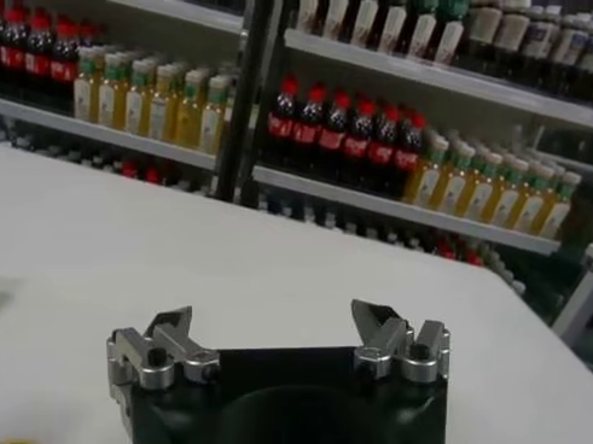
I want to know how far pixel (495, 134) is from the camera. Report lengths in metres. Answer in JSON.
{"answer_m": 1.426}
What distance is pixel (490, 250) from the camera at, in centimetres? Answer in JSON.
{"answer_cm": 143.1}
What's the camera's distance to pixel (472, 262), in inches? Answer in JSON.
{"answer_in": 49.1}
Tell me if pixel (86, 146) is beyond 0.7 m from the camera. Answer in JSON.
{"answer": true}
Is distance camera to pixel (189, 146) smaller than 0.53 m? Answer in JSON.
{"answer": false}
